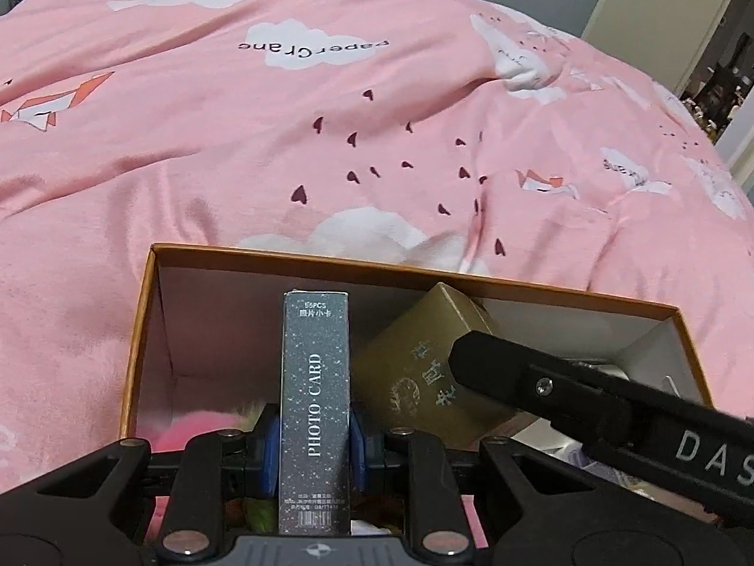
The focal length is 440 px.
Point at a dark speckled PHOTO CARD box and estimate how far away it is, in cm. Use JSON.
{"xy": [315, 387], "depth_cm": 14.4}
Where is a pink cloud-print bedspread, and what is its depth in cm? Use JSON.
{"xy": [197, 120], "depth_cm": 32.5}
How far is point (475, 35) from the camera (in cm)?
51.8
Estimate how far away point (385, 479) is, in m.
0.100
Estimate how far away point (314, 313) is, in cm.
15.7
